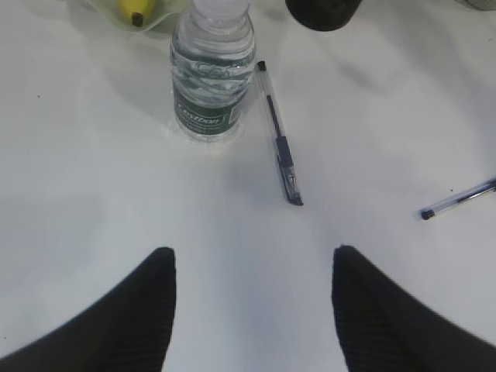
Which side of the yellow banana @ [136, 17] would I tap, left or right as seen in the image, to move it closer to the pen @ [284, 160]?
[a] left
[b] right
a

With one ping from a sonar on the camera, would it pick up the echo off the pen @ [284, 160] before the one off the bottle @ [212, 44]?
[a] yes
[b] no
b

Suppose a robot drags the yellow banana @ [136, 17] a little to the left. Relative to the image, is that away from the centre or toward the centre?
[a] away from the centre
[b] toward the centre
a

If a radar at the camera scanned the scene, which of the bottle @ [212, 44] or the pen @ [284, 160] would give the shorter echo delay?
[a] the bottle
[b] the pen
a

